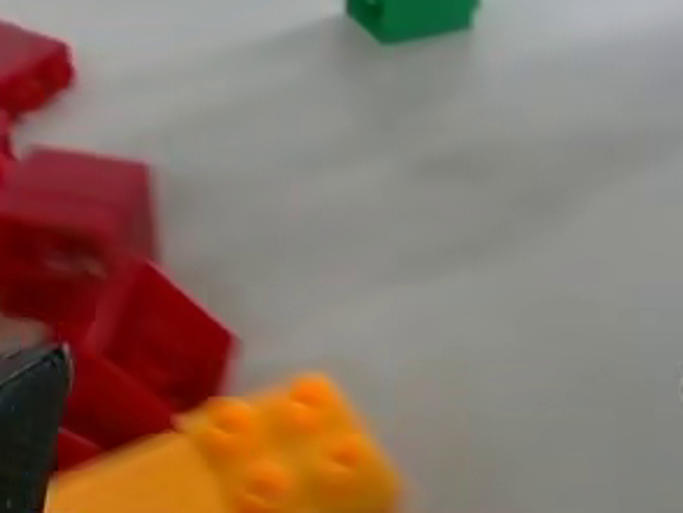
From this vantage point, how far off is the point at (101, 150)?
26.4 cm.

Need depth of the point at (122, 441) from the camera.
16.1 cm.

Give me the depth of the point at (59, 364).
9.9 cm.

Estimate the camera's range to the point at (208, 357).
18.3 cm.

